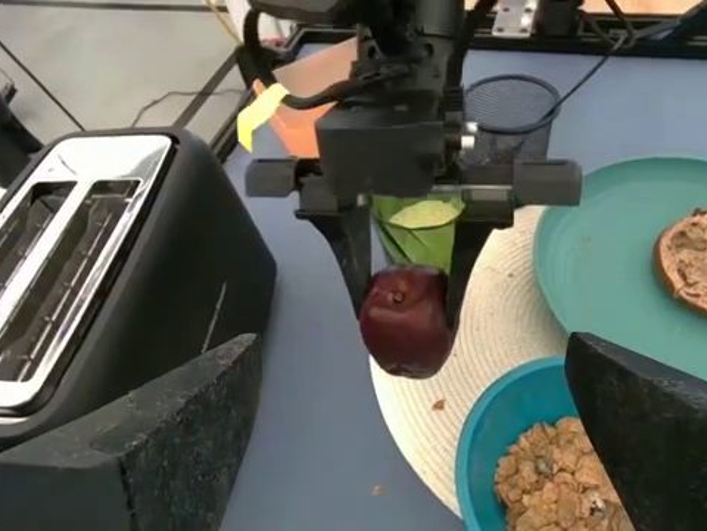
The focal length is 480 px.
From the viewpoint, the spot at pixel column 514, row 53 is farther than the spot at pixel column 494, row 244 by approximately 171 millimeters.
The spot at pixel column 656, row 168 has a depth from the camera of 430 millimeters.
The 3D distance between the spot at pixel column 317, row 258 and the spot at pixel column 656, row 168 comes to 338 millimeters.
